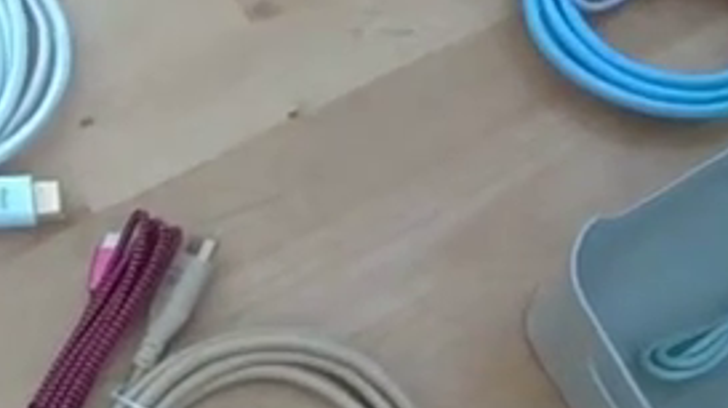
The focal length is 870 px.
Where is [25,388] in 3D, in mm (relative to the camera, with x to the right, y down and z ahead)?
(-130, 71, 331)

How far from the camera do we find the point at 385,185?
37.8 cm

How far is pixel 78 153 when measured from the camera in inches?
14.38

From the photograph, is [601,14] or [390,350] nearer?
[390,350]

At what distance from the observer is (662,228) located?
37.8 cm

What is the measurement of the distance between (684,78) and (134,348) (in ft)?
0.87

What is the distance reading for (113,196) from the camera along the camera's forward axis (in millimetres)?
361

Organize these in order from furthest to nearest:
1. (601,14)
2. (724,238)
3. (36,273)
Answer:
(601,14)
(724,238)
(36,273)

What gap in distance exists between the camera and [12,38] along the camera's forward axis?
0.36 metres

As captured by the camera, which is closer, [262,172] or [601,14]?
[262,172]

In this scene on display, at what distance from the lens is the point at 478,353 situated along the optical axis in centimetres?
35.8

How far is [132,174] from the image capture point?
365 mm

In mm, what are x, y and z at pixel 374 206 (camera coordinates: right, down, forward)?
(5, 2, 374)

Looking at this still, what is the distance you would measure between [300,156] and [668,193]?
154mm

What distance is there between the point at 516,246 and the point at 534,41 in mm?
95

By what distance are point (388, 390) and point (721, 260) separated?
165 millimetres

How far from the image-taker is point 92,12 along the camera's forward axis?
15.25 inches

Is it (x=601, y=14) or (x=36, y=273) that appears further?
(x=601, y=14)

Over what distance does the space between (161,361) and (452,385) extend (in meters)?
0.12

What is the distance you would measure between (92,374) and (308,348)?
82mm

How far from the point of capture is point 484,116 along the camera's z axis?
395 mm

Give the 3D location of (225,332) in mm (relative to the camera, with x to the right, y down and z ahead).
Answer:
(-56, 52, 348)

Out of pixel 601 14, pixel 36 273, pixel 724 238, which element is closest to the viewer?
pixel 36 273
